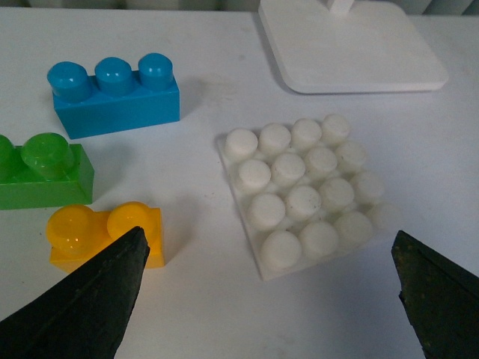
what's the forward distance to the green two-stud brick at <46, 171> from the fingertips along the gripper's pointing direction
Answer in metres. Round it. Around 0.09 m.
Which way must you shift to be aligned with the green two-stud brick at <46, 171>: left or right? Left.
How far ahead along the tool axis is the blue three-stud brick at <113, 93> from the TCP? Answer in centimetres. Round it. Around 16 cm.
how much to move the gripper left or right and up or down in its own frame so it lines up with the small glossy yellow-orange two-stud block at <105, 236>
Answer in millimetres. Left by 90 mm, down by 50 mm.
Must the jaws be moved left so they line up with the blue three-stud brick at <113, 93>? Yep.
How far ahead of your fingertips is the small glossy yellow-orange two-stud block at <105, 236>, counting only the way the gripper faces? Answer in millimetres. Around 59 mm.
